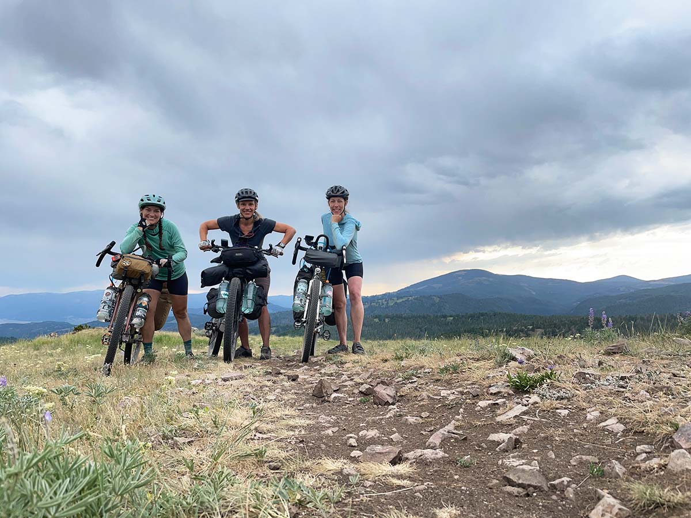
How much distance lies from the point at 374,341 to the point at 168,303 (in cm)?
1210

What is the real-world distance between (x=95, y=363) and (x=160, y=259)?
249 cm

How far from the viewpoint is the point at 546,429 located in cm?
319

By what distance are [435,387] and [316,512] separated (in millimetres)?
3173

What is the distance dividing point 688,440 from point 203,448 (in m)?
3.16

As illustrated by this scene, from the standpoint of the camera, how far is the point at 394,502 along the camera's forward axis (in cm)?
221

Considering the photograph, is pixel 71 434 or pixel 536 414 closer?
pixel 71 434

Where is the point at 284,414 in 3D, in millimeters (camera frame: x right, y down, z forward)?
(-633, 1607, 4145)

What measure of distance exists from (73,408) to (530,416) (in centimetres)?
392

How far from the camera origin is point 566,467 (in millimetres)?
2576

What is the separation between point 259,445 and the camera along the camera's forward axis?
117 inches

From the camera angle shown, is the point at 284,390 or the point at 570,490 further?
the point at 284,390

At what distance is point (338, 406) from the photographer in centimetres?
463

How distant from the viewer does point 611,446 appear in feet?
9.12

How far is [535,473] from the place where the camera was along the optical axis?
2.43m

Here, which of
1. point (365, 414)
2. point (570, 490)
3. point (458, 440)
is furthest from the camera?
point (365, 414)

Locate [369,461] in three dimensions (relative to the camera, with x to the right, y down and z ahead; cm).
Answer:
(17, 141, 279)

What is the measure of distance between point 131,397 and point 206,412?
1343 mm

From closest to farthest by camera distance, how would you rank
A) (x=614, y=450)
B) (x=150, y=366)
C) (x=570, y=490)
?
(x=570, y=490), (x=614, y=450), (x=150, y=366)

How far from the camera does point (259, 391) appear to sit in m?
5.35

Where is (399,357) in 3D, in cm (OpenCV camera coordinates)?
(92, 169, 690)

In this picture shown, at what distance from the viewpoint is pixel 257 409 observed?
397 cm
